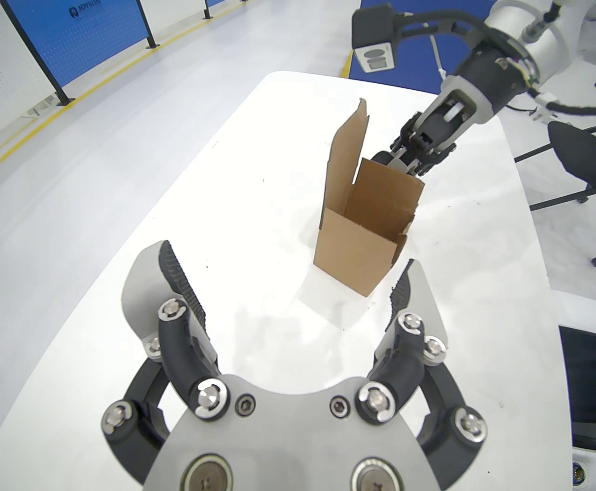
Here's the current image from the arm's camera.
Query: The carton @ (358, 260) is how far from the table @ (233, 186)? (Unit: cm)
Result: Approximately 25.2 centimetres.
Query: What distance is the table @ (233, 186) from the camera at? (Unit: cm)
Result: Close to 37.7 centimetres.
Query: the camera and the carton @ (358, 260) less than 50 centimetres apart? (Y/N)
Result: Y
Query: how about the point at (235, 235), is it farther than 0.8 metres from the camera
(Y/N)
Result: N
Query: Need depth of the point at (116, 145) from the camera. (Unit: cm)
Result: Maybe 154.9 centimetres.
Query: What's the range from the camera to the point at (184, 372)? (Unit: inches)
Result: The point at (184, 372) sits about 2.5 inches away.
